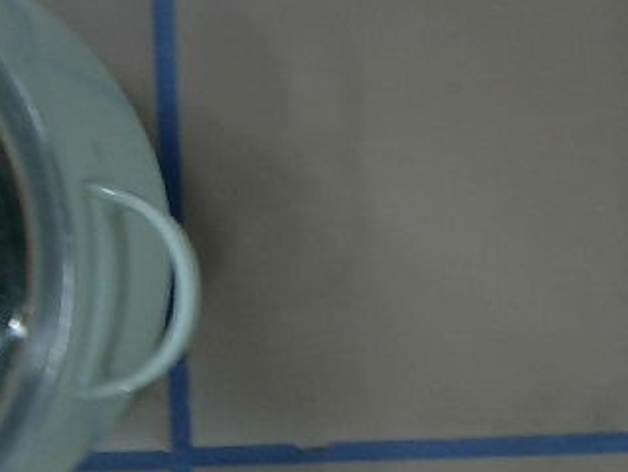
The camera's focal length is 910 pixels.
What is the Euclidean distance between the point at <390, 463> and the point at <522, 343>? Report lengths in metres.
It comes to 0.083m.
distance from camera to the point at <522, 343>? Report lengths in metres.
Around 0.415m.
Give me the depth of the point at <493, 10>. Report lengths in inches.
That's 16.2in.
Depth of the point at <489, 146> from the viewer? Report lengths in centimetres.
41.3cm, roughly.
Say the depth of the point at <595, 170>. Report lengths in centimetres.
Around 40.9cm.
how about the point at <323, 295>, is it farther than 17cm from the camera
yes
